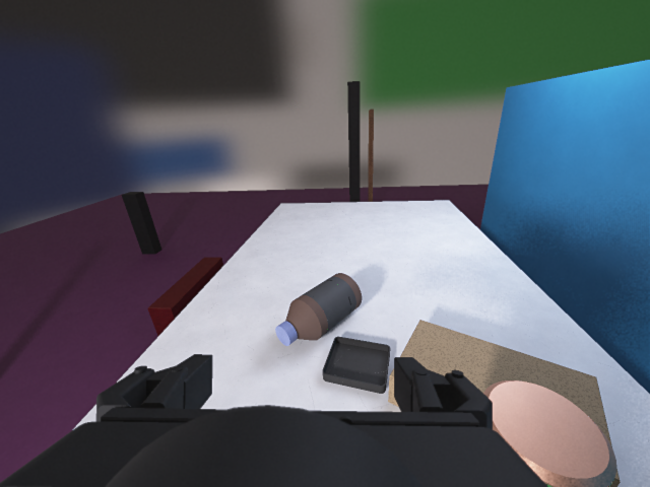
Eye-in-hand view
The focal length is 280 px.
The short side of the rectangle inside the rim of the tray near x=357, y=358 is 64 millimetres.
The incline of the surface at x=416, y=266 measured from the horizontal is 0°.
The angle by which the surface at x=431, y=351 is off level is 0°.
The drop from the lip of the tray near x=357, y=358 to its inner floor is 10 millimetres.
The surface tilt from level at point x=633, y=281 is 90°.
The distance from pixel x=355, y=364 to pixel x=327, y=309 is 79 millimetres.
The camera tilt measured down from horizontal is 24°.
